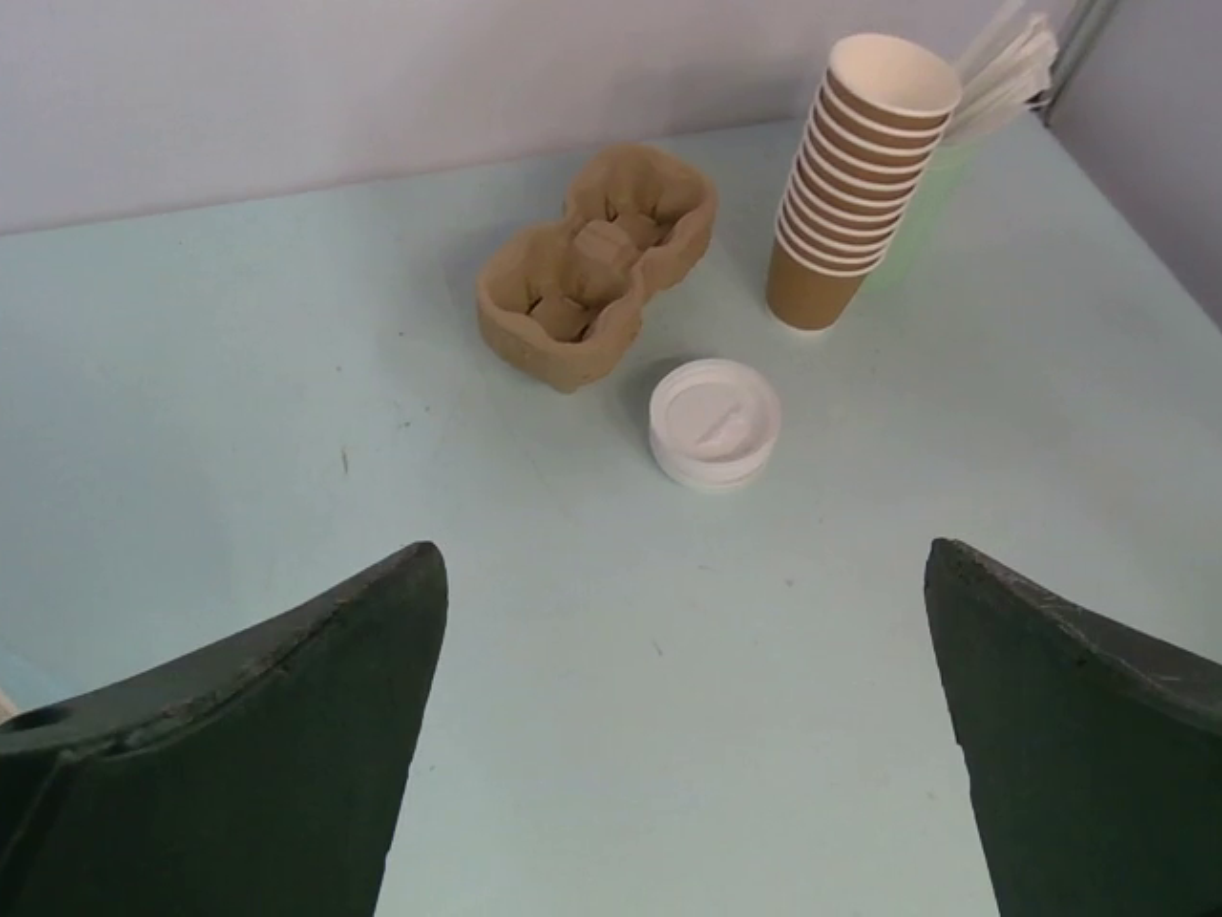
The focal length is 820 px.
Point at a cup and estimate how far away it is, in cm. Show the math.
Position in the image: (888, 77)
Edges: (829, 61), (954, 103)
Apparent size = √((954 - 829)² + (103 - 61)²) = 132 px
True size ≈ 8.7 cm
Depth = focal length × true size / apparent size = 820 × 8.7 / 132 = 54.0 cm
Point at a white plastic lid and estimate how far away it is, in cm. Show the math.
Position in the image: (715, 402)
Edges: (715, 360), (715, 490)
Apparent size = 490 - 360 = 130 px
True size ≈ 9.8 cm
Depth = focal length × true size / apparent size = 820 × 9.8 / 130 = 61.8 cm
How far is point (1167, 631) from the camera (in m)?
0.605
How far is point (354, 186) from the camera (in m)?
0.694
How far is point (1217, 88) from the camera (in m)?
0.789
